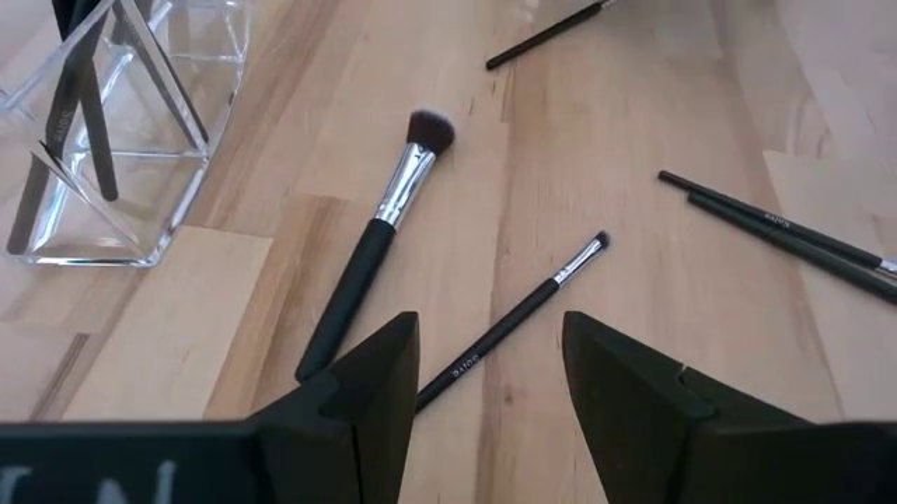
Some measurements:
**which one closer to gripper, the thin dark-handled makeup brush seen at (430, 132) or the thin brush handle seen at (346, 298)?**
The thin brush handle is nearer.

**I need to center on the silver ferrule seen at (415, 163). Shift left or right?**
Left, as far as I can tell.

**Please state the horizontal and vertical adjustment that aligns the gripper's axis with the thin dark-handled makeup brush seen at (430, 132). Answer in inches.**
Move the gripper 0.8 inches left and 1.5 inches up.

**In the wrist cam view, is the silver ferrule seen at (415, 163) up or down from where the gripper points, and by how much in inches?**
About 1.0 inches up.

